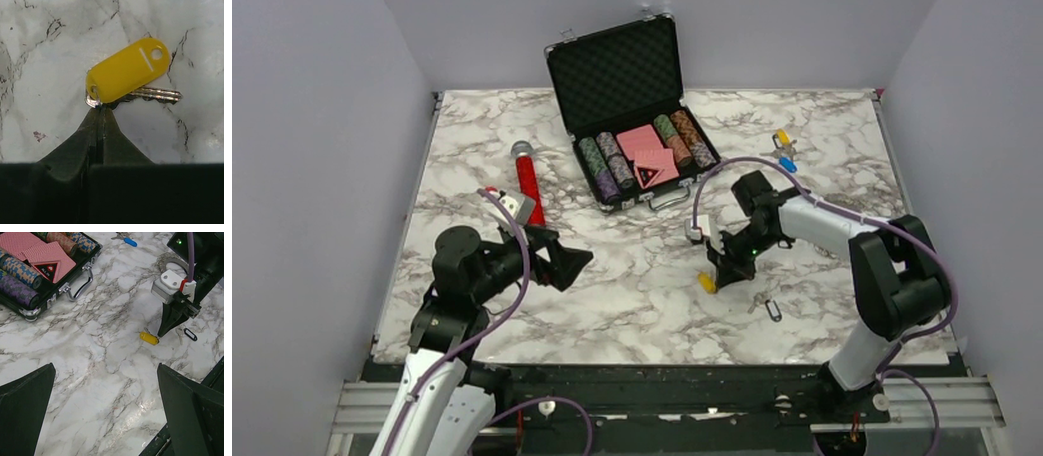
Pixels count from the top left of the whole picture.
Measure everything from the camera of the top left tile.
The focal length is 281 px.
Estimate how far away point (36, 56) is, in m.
0.167
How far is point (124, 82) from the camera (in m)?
0.147
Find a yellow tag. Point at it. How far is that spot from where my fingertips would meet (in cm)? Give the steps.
Where the fingertips would meet: pixel (101, 114), depth ≈ 14.9 cm
Yellow tag: pixel (128, 72), depth ≈ 14.7 cm
Forward = object depth − fingertip depth = 14.7 − 14.9 = -0.2 cm
Right of the fingertips ≈ 1.5 cm
Down from the fingertips ≈ -2.2 cm
Straight-line distance = √(forward² + right² + down²) = √((-0.2)² + 1.5² + (-2.2)²) = 2.7 cm
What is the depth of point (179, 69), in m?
0.149
